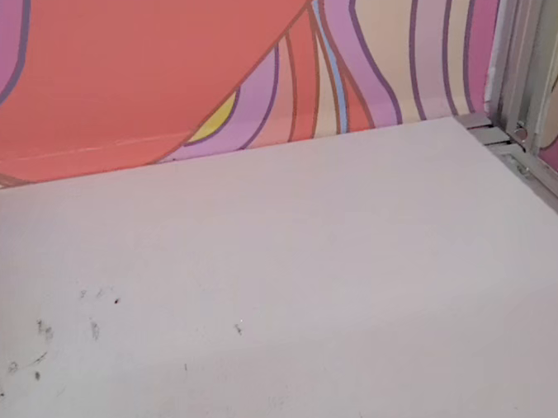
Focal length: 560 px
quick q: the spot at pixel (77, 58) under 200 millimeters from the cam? No.
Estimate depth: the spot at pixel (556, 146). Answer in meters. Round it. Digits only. 0.47
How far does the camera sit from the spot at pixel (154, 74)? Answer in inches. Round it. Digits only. 17
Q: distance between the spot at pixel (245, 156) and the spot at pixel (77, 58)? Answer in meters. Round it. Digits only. 0.14
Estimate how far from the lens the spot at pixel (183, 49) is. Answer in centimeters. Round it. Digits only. 43
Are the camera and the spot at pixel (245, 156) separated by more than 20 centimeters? Yes.
